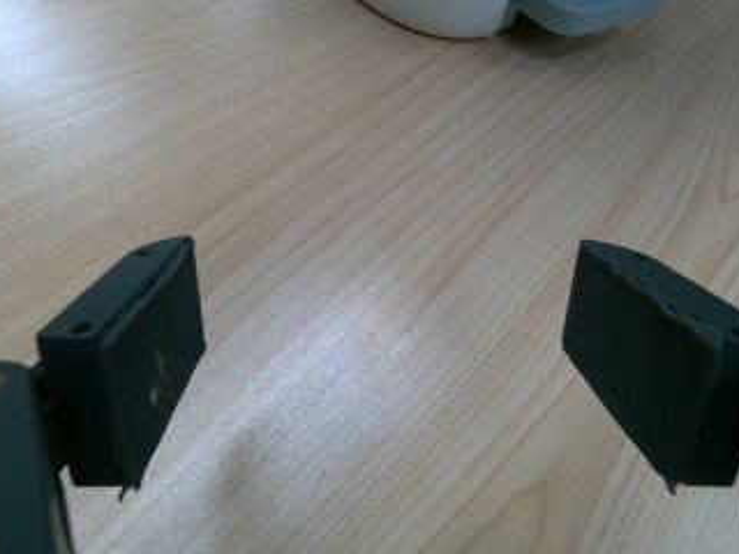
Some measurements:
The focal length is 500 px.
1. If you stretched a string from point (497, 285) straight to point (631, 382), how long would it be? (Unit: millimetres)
79
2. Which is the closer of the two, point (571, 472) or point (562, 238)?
point (571, 472)
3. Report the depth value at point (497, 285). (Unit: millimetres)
163
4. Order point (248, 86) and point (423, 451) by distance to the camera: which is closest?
point (423, 451)
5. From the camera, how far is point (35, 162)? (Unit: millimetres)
173
